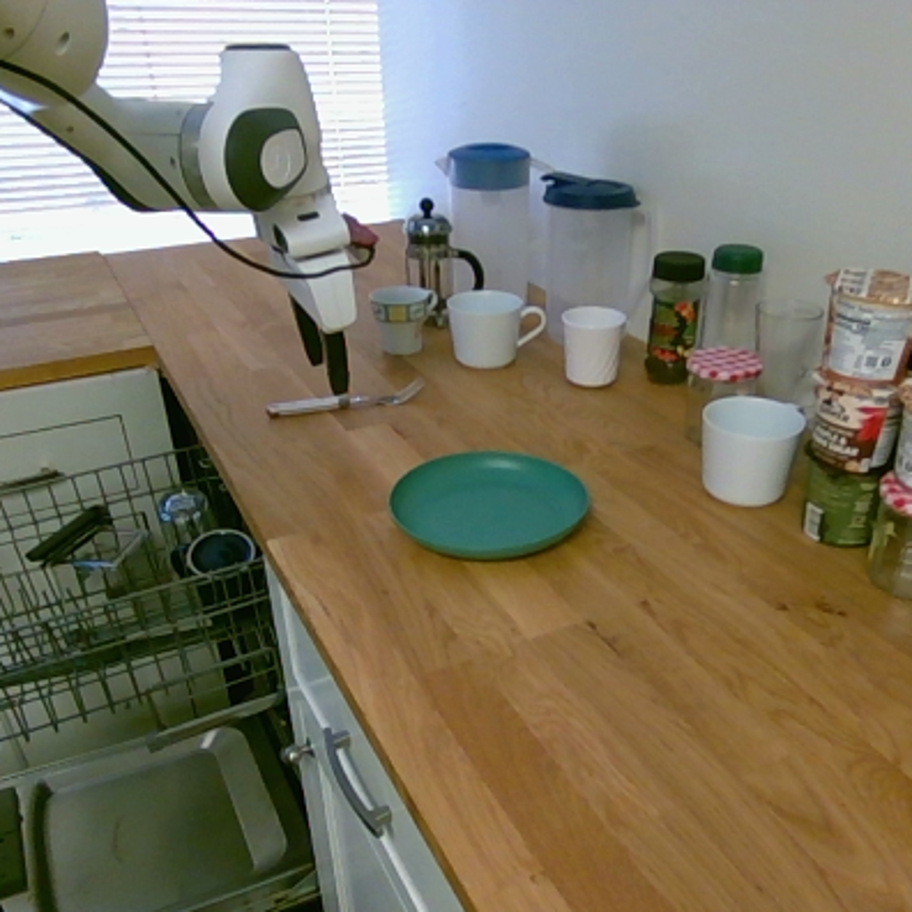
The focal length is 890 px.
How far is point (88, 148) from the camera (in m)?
0.766
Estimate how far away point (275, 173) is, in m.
0.805
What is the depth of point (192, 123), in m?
0.775
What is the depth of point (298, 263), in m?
0.879
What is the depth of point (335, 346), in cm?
97.2
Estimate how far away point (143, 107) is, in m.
0.800
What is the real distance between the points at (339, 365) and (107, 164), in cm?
29.4
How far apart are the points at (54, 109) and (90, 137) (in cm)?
5.5
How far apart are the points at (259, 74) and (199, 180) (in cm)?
11.4
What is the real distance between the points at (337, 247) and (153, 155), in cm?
18.1
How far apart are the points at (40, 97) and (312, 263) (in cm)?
29.3
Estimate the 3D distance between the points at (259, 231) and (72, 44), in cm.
33.4
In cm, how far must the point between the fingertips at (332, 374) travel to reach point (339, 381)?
5.3
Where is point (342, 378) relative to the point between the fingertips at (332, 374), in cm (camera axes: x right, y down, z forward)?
2.0, 1.5, -4.7
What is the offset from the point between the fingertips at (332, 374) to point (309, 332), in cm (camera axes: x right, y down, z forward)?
-2.8, -4.9, 0.1
